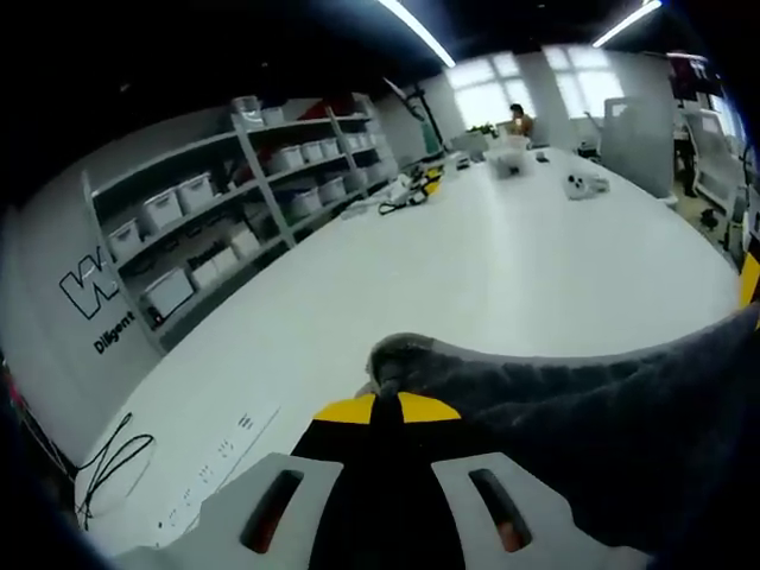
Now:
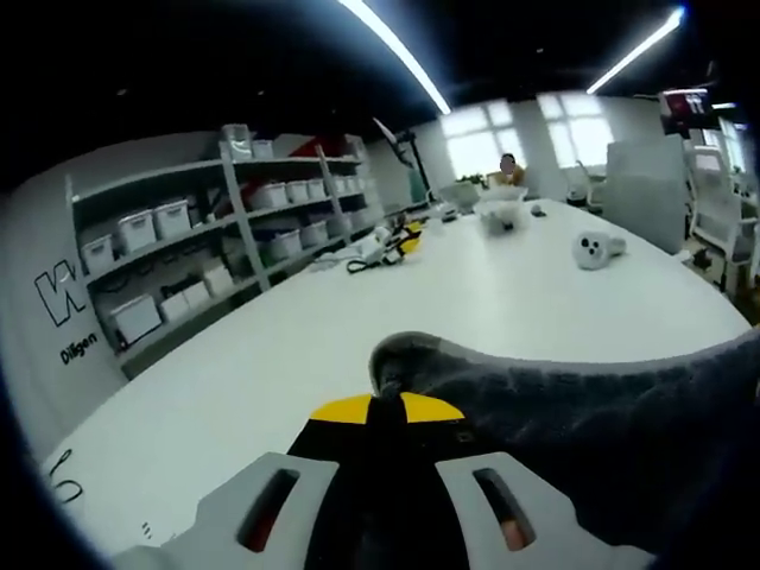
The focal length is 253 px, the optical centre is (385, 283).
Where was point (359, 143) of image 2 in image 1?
[367, 100]
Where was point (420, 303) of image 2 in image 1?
[446, 225]
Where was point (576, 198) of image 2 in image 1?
[586, 149]
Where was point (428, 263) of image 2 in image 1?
[448, 202]
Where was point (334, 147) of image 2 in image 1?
[343, 107]
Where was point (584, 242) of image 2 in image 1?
[571, 178]
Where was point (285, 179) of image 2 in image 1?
[299, 142]
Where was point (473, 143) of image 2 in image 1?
[481, 94]
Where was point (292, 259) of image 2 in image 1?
[314, 216]
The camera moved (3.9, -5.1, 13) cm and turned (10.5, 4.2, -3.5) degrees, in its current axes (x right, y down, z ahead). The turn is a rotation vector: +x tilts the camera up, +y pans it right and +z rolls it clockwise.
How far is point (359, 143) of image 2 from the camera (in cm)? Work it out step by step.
Same point in image 1: (367, 100)
Lens distortion: too large to triangulate
Depth: about 454.2 cm
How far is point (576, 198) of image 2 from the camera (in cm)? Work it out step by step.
Same point in image 1: (586, 149)
Lens distortion: too large to triangulate
Depth: about 328.0 cm
